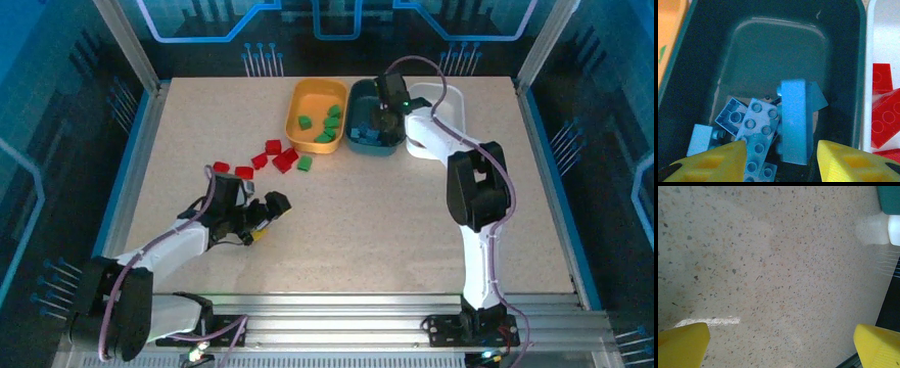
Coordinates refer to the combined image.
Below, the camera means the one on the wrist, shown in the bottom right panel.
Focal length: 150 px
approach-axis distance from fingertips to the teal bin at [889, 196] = 0.238 m
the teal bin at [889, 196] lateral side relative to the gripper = Right
